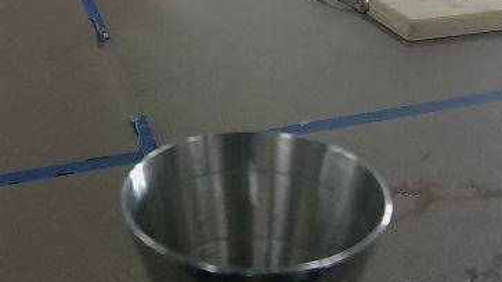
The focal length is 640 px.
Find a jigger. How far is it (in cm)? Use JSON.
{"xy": [256, 228], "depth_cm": 20.2}
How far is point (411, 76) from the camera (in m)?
0.422
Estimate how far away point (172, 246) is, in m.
0.192
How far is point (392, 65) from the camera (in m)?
0.437
